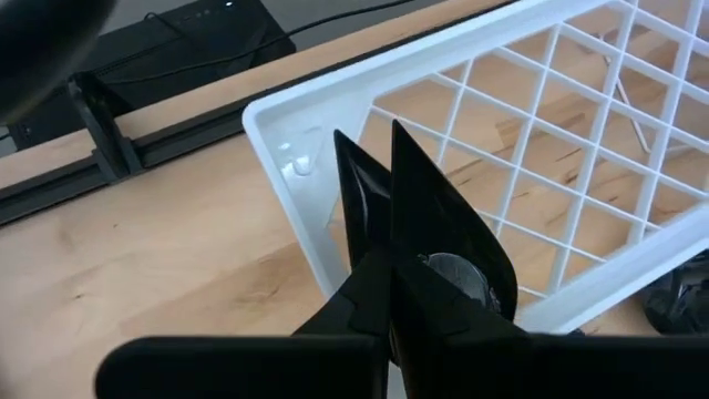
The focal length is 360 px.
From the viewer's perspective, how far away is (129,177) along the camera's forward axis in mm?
260

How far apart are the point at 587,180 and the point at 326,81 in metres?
0.132

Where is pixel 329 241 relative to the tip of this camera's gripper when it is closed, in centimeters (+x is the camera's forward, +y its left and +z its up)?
(3.3, 2.1, 0.4)

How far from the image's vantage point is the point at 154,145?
25.8 centimetres

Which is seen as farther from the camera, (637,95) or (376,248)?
(637,95)

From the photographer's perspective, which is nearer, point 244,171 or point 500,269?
point 500,269

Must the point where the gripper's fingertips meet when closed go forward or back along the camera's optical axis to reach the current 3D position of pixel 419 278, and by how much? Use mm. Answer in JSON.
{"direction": "back", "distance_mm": 27}

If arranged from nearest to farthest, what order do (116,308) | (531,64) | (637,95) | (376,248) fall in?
(376,248), (531,64), (116,308), (637,95)

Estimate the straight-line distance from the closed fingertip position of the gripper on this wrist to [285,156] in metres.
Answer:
0.063

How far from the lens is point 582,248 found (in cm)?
33.0

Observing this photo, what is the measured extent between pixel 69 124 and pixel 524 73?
665 mm

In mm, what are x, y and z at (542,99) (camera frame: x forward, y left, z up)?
(330, -171, 96)

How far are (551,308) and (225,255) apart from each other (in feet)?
0.727

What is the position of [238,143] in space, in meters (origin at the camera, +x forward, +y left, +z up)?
(0.281, 0.093, 0.047)

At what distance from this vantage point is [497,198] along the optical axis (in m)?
0.316

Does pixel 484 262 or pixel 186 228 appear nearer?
pixel 484 262

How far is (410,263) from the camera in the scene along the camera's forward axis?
92 mm

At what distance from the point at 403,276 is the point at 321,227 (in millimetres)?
64

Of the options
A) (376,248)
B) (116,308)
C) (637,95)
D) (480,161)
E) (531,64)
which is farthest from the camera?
(637,95)

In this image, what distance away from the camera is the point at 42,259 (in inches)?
10.06

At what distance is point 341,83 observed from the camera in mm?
143

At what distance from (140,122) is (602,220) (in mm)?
406

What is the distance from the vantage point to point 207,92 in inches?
11.03

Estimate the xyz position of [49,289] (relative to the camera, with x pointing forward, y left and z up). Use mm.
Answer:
(255, 222, -62)

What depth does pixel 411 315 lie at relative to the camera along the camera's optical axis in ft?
0.253

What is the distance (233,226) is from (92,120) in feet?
0.379

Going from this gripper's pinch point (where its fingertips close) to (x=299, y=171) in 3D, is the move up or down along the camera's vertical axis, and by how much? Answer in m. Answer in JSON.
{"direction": "up", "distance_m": 0.032}
